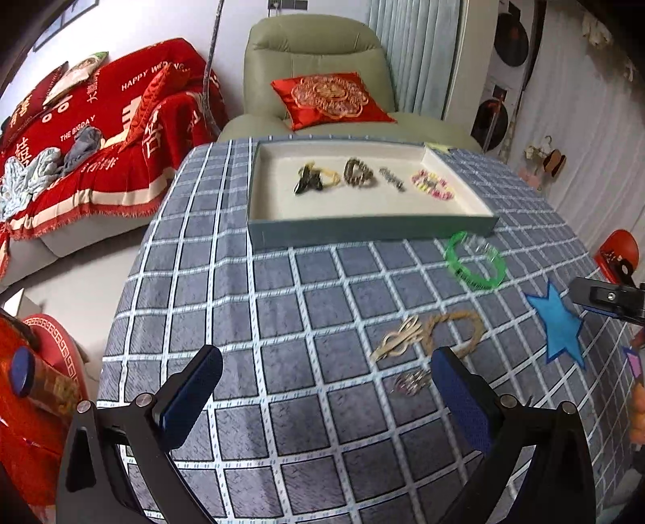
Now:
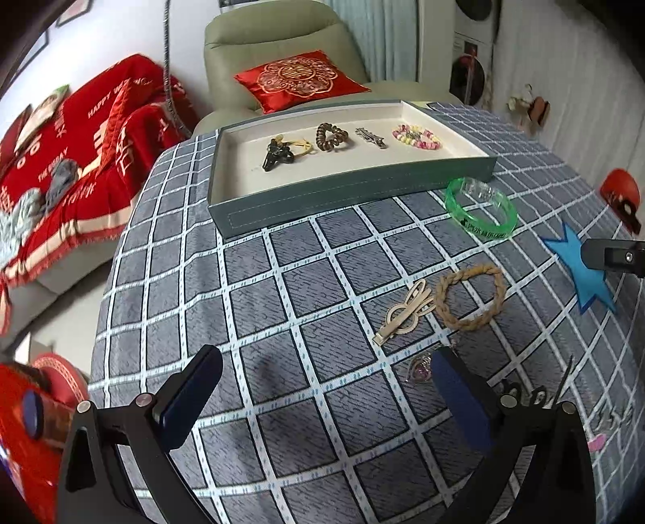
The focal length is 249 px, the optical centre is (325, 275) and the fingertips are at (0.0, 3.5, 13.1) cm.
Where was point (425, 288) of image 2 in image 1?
[416, 323]
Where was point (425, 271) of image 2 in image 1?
[418, 308]
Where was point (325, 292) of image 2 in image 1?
[337, 312]
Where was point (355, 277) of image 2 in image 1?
[362, 305]
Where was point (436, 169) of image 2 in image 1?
[443, 222]
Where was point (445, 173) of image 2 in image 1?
[451, 225]
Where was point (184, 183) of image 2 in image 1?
[217, 187]
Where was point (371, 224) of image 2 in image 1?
[381, 262]
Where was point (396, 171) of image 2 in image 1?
[409, 220]
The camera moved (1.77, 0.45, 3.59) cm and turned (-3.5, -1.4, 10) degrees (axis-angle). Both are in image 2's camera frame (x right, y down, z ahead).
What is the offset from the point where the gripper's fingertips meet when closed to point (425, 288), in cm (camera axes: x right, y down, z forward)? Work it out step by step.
In image 1: (416, 323)
Lens distortion: small
Without the rotation = (416, 323) rotated by (3.5, 1.4, -10) degrees = (428, 291)
Disparity in x = 428 - 425 = 3 px, too small to triangulate
Depth ≈ 15.3 cm
Right of the camera ≈ 6.5 cm
Down from the camera ≈ 0.9 cm
From the fingertips = (right, down, depth) - fingertips = (6.5, 0.9, 15.3) - (0.0, 3.5, 13.1) = (6.5, -2.6, 2.2) cm
Between the fingers? no
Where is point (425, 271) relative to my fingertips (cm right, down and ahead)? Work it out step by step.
In image 1: (418, 308)
Lens distortion: small
Without the rotation = (418, 308) rotated by (3.5, 1.4, -10) degrees = (428, 276)
Disparity in y = 276 - 271 = 5 px, too small to triangulate
Depth ≈ 16.1 cm
Right of the camera ≈ 6.8 cm
Down from the camera ≈ -0.3 cm
From the fingertips = (right, down, depth) - fingertips = (6.8, -0.3, 16.1) - (0.0, 3.5, 13.1) = (6.8, -3.8, 3.0) cm
Between the fingers? no
